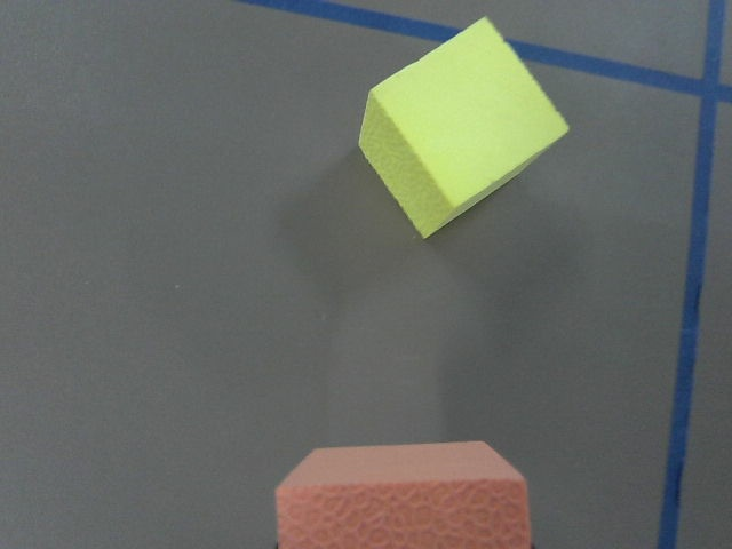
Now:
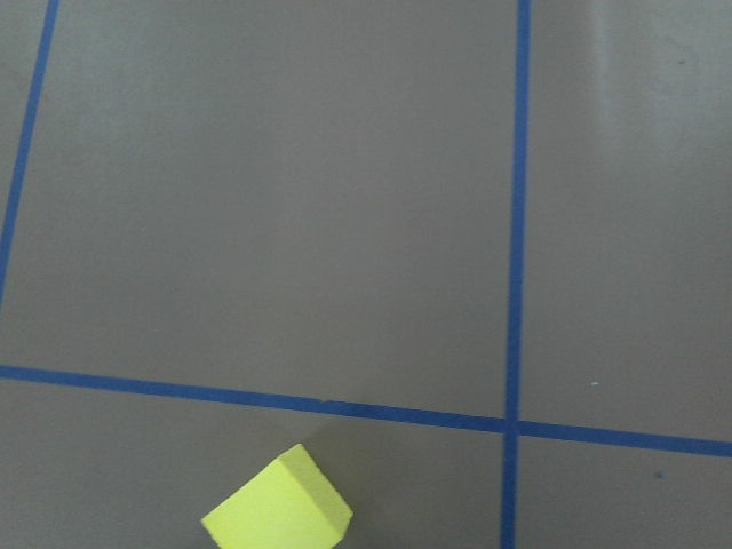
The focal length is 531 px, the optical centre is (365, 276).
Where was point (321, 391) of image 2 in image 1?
hidden
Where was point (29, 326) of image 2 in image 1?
out of view
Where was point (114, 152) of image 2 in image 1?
out of view
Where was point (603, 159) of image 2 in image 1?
out of view
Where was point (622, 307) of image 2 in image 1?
out of view
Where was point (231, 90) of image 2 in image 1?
out of view
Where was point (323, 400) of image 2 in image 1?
hidden
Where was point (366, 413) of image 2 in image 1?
hidden
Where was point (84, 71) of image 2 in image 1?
out of view
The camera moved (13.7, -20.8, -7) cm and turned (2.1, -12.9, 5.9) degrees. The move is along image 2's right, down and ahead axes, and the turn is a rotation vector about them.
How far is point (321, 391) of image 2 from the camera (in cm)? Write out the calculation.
Match in image 1: hidden, so can't triangulate
Depth by eye ≈ 39.0 cm
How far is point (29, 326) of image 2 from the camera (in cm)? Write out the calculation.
Match in image 1: out of view, so can't triangulate
Depth by eye ≈ 41.5 cm
